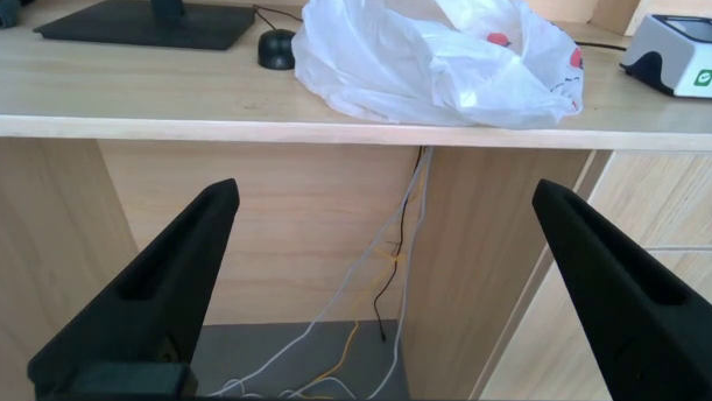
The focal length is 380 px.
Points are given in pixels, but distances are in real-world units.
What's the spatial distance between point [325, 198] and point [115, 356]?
~81.8 cm.

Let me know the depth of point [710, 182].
~42.0 cm.

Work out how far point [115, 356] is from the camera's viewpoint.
~6.7 cm.

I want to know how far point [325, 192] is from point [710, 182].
~64.7 cm.

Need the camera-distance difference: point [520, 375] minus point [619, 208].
~15.2 cm.

